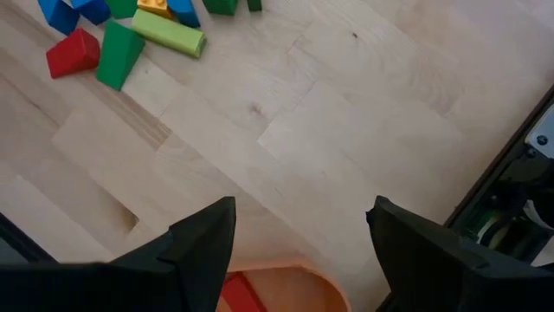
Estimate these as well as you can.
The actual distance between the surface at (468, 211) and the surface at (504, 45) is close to 17.9 cm.
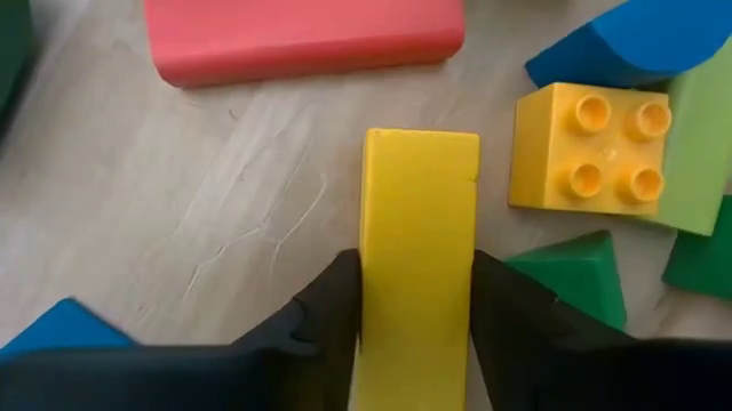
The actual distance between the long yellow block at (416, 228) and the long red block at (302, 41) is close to 5.5 cm.
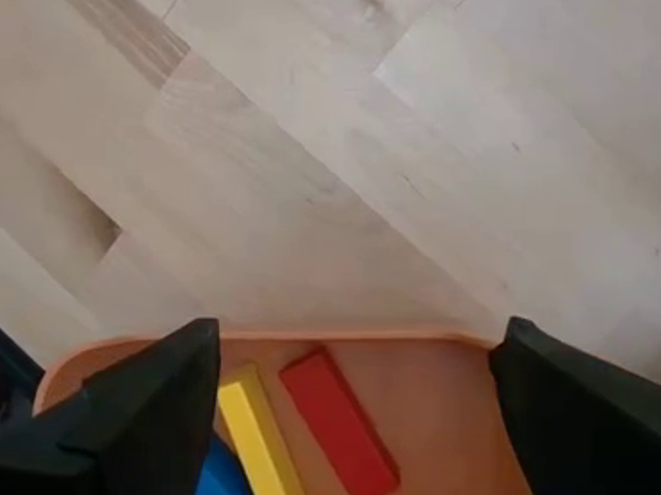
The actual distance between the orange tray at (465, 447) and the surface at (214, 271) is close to 15.4 cm.
